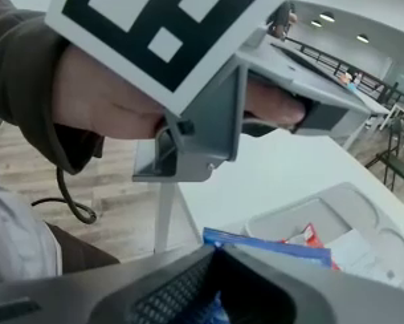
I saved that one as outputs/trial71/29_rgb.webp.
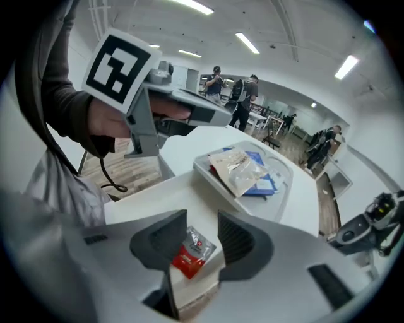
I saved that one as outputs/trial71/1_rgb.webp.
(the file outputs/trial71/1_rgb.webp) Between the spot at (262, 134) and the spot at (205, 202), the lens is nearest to the spot at (205, 202).
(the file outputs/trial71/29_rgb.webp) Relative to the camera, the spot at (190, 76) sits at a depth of nine centimetres.
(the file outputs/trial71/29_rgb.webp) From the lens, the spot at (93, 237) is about ninety-nine centimetres away.
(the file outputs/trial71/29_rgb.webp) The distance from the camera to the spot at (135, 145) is one hundred sixty centimetres.
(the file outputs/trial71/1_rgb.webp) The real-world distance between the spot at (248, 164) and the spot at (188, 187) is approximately fourteen centimetres.
